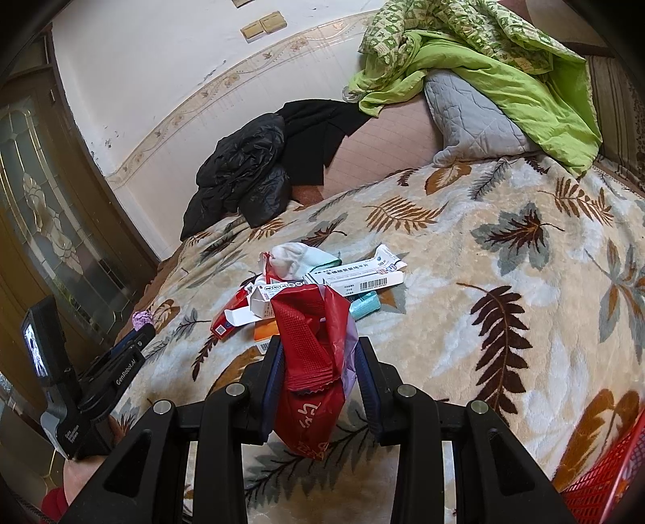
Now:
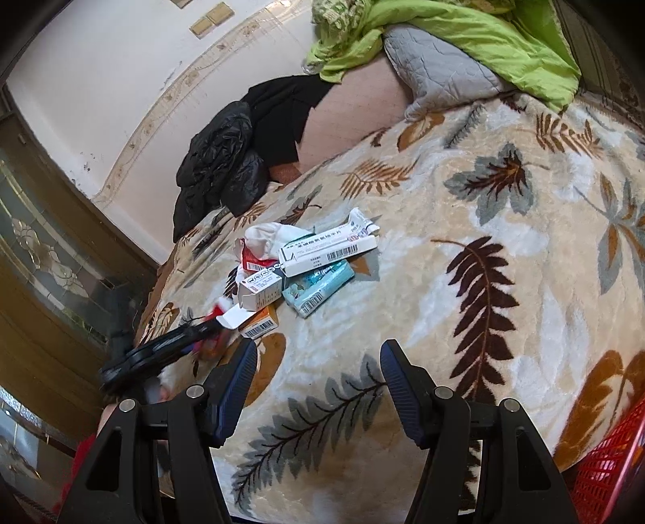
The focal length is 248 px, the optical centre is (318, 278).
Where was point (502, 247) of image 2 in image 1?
[520, 296]
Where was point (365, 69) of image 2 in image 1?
[402, 108]
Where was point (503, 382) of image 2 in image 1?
[516, 411]
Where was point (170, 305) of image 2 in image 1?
[170, 302]
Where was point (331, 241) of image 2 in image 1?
[361, 272]
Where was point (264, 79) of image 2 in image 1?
[302, 97]
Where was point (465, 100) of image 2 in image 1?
[492, 154]
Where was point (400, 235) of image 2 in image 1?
[427, 274]
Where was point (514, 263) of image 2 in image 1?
[529, 311]
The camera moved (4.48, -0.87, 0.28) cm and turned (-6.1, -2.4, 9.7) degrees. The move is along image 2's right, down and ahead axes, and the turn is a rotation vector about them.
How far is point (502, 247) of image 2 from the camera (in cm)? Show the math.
Match in image 1: (520, 296)
Lens distortion: too large to triangulate
Depth ≈ 17.6 cm
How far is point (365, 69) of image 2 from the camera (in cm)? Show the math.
Match in image 1: (402, 108)
Lens distortion: too large to triangulate
Depth ≈ 49.3 cm
